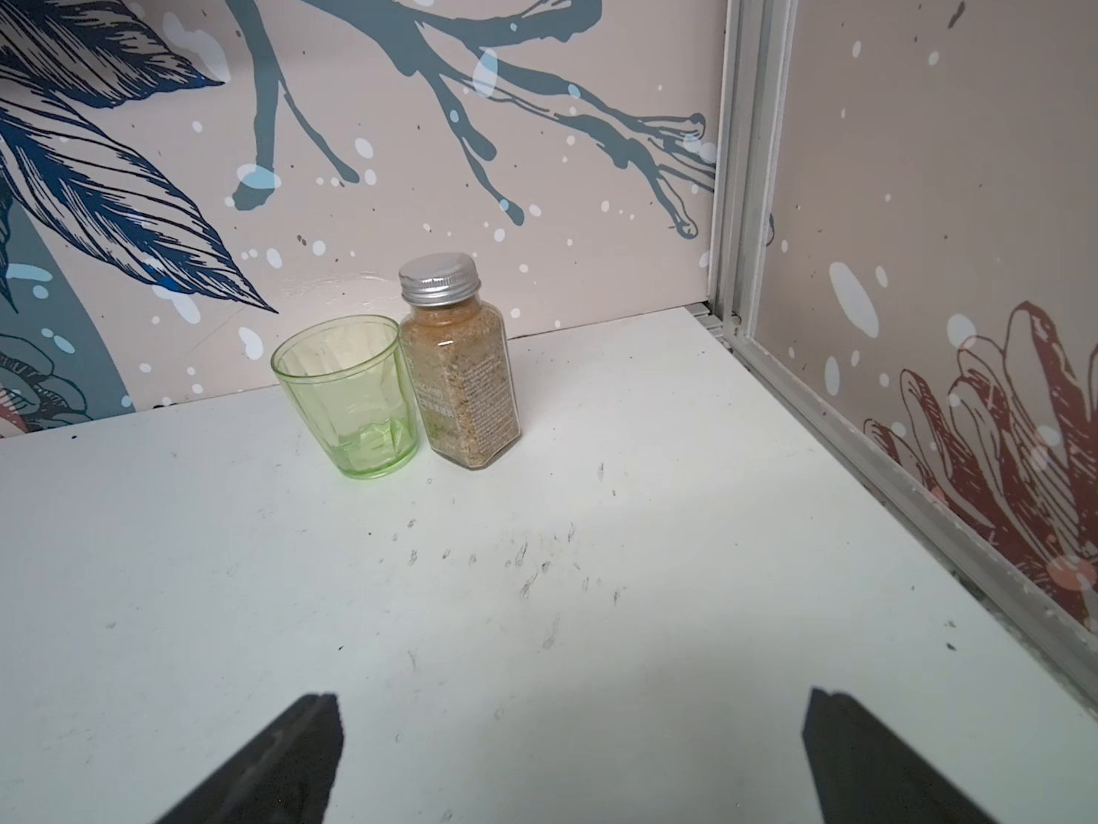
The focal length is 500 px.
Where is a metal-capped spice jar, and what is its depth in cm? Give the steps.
Position in the image: (452, 330)
Edges: (408, 369), (506, 352)
Apparent size = √((506 − 408)² + (369 − 352)²) = 99 px
True size ≈ 5.8 cm
Depth = focal length × true size / apparent size = 500 × 5.8 / 99 = 29.3 cm
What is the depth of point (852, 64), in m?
0.330
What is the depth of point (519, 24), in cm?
40.1
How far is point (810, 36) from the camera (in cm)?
36.3
